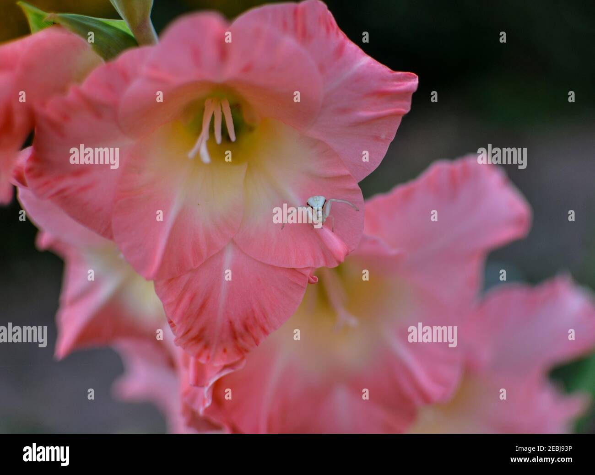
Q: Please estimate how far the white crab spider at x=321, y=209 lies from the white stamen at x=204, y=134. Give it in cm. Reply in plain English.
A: Taking depth into account, the white crab spider at x=321, y=209 and the white stamen at x=204, y=134 are 3.6 cm apart.
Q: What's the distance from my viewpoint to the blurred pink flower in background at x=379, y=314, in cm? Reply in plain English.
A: From where the picture was taken, the blurred pink flower in background at x=379, y=314 is about 30.0 cm away.
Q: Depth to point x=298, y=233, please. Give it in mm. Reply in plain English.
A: In camera coordinates, point x=298, y=233 has a depth of 232 mm.
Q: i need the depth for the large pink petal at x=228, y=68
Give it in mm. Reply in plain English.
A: The large pink petal at x=228, y=68 has a depth from the camera of 216 mm.
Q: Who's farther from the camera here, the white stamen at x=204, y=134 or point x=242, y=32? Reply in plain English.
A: Out of the white stamen at x=204, y=134 and point x=242, y=32, the one further from the camera is the white stamen at x=204, y=134.
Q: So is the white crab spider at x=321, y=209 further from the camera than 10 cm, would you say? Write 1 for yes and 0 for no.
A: 1
